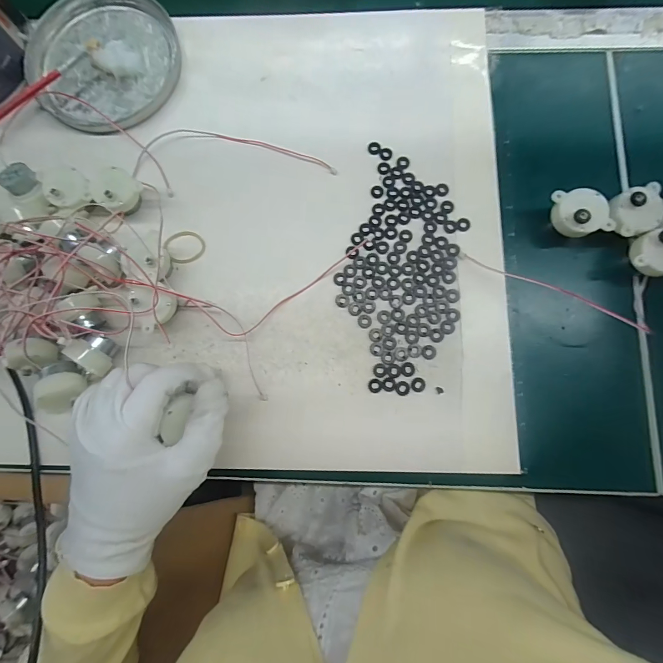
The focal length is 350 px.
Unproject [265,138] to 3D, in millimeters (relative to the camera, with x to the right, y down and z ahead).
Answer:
(-57, -165, 292)

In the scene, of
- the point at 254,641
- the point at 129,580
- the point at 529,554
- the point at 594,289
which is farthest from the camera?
the point at 529,554

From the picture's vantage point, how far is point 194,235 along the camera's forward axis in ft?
0.909

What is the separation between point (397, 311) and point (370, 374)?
2.07 inches

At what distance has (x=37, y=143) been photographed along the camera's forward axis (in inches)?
10.44

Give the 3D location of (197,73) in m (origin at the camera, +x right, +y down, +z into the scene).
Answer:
(-0.117, -0.223, 0.290)

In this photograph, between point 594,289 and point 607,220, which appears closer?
point 607,220

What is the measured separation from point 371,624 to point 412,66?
1.300 ft

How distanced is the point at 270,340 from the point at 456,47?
292 millimetres

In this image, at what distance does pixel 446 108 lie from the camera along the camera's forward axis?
29.5 cm

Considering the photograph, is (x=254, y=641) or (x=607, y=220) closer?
(x=254, y=641)

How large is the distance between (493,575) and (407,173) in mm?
278

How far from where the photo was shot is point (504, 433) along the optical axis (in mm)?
269

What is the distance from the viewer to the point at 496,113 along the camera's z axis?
29.6 centimetres

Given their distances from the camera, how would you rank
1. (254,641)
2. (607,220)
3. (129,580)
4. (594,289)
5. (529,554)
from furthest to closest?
(529,554), (594,289), (607,220), (129,580), (254,641)

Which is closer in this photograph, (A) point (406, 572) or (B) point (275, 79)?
(A) point (406, 572)

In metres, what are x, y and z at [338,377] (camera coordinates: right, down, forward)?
(0.004, 0.034, 0.267)

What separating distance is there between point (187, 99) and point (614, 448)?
1.403ft

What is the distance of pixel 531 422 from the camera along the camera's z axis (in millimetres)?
271

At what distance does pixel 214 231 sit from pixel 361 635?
27.9cm

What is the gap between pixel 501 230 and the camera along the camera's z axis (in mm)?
285

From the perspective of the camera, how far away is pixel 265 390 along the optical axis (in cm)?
26.1

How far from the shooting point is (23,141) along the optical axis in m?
0.262
